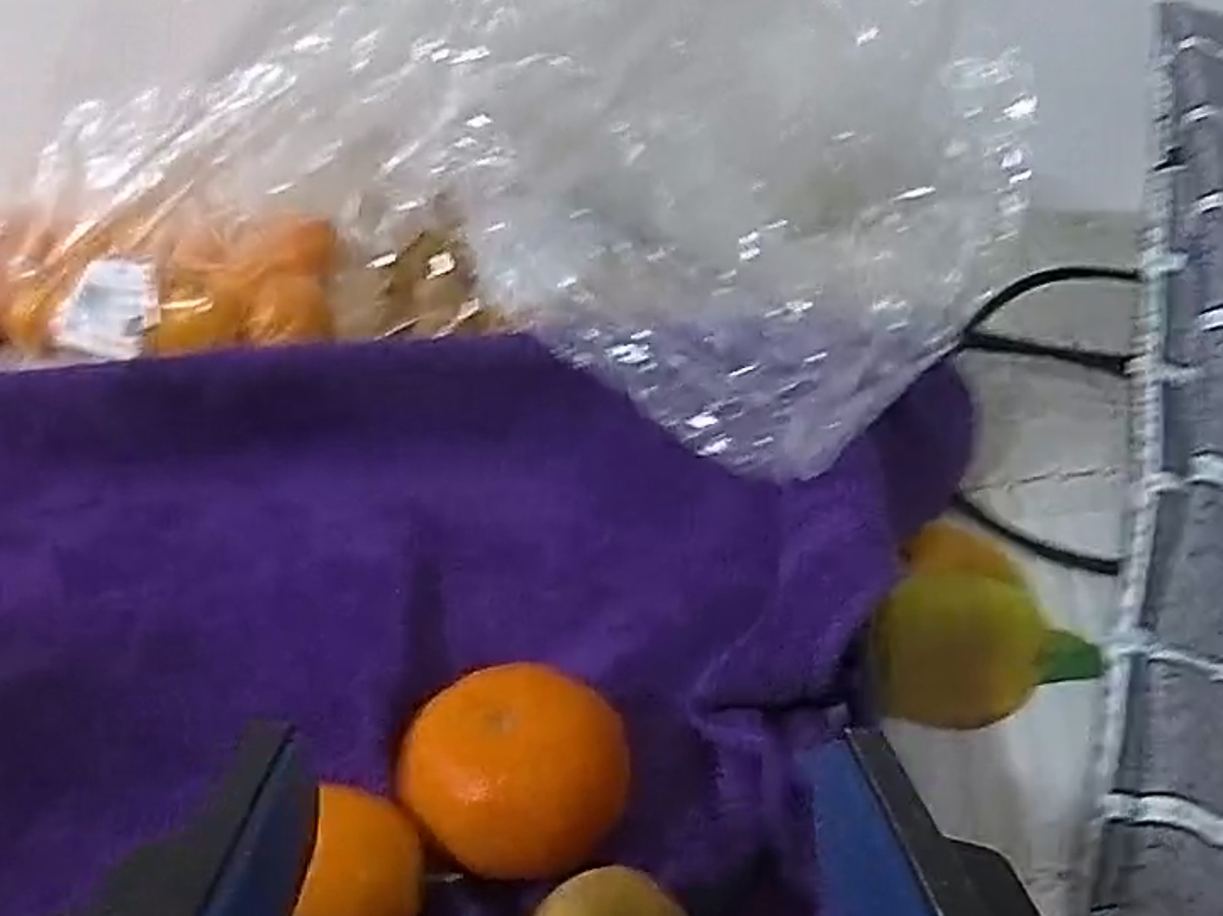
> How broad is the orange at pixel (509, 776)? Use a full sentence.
To fit around the orange at pixel (509, 776), the fingers should spread 3.9 cm.
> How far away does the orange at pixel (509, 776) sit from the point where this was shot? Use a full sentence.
In this image, the depth of the orange at pixel (509, 776) is roughly 17.1 cm.
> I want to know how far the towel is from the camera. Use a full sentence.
In camera coordinates, the towel has a depth of 27.6 cm.
